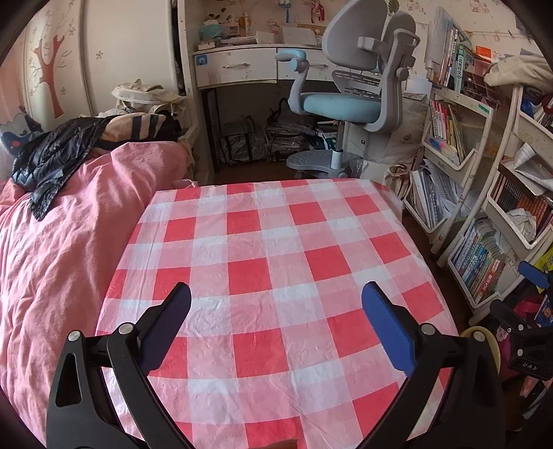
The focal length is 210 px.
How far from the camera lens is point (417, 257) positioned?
279 mm

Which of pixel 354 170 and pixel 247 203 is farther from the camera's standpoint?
pixel 354 170

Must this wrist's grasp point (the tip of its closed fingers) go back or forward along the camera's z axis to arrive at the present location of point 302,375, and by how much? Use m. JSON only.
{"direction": "forward", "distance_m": 0.049}

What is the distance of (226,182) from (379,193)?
3.307ft

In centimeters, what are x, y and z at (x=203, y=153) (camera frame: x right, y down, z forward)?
(-39.3, -39.3, 108.6)

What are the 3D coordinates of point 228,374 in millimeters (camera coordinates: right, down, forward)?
(-48, 157, 180)

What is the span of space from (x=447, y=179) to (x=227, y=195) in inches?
37.20

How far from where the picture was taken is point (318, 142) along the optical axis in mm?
1365

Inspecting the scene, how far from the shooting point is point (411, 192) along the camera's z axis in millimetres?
816

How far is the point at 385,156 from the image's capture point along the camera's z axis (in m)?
0.825

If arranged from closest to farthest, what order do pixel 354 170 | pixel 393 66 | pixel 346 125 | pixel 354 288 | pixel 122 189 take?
1. pixel 354 288
2. pixel 122 189
3. pixel 393 66
4. pixel 354 170
5. pixel 346 125

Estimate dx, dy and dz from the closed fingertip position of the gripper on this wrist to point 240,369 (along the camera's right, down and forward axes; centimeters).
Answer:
(-3.7, 11.8, 5.5)

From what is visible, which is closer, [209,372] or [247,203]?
[209,372]

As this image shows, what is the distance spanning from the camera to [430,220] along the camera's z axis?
73.4cm

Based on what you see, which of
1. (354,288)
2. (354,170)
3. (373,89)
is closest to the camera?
(354,288)

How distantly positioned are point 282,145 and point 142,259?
1.209 meters

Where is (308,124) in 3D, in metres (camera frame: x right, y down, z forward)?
(0.241, -0.716, 1.388)

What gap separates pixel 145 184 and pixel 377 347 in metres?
0.528

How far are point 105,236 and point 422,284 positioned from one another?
0.516 m

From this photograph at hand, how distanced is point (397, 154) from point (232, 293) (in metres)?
0.909

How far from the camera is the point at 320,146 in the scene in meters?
1.354

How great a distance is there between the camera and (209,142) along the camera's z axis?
46.04 inches

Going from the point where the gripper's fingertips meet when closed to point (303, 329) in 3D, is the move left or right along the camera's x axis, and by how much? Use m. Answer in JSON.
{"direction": "right", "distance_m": 0.032}

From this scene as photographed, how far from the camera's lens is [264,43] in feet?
2.526

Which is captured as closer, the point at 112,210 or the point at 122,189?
the point at 112,210

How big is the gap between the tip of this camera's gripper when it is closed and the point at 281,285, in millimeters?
142

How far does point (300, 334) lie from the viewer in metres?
0.216
